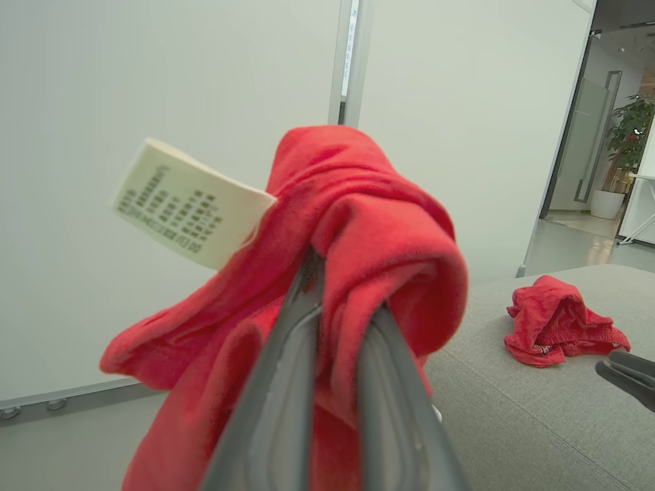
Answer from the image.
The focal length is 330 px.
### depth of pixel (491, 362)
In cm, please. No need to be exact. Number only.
52

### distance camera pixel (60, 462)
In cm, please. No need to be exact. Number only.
62

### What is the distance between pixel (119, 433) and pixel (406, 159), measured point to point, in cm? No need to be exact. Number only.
100

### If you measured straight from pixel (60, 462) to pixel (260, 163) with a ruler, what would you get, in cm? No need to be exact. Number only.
76

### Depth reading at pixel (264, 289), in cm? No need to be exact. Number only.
10

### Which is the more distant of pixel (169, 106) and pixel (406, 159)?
pixel (406, 159)

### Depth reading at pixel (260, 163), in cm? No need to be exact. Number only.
78

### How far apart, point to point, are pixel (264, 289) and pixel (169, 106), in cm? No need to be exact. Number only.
70

